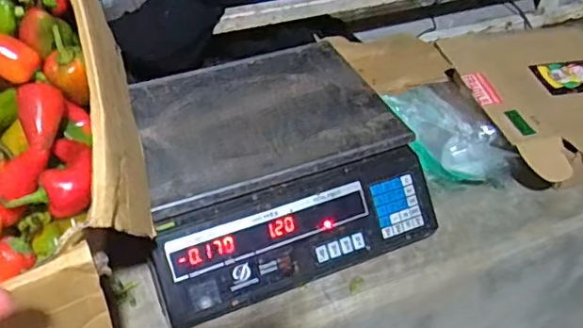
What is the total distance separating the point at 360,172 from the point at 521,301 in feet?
1.263

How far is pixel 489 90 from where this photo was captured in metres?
0.857

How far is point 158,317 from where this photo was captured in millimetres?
620

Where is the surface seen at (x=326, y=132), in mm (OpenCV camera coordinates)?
(41, -38, 685)

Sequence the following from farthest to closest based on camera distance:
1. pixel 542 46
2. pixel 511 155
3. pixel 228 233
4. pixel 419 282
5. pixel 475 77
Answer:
pixel 542 46
pixel 475 77
pixel 511 155
pixel 419 282
pixel 228 233

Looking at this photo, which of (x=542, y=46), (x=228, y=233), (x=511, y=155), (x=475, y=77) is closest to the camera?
(x=228, y=233)

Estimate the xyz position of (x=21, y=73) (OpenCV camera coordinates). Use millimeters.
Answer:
(-228, -77, 482)

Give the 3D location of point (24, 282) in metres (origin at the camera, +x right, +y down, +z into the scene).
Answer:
(-0.174, 0.077, 0.371)

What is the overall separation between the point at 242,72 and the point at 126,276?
11.77 inches

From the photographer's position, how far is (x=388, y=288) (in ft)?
2.212

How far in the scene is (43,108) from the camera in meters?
0.477

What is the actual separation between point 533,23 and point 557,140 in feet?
1.477

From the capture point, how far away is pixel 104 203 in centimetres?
40.4

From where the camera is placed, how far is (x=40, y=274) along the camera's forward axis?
0.377 meters

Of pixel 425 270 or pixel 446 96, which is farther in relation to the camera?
pixel 446 96

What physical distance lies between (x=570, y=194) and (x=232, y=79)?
0.484 metres

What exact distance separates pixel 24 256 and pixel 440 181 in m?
0.543

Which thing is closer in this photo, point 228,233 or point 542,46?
point 228,233

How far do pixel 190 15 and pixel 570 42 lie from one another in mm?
731

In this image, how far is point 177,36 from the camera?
2.611 ft

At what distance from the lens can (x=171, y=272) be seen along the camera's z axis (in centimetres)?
59.7

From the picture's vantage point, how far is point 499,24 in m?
1.115
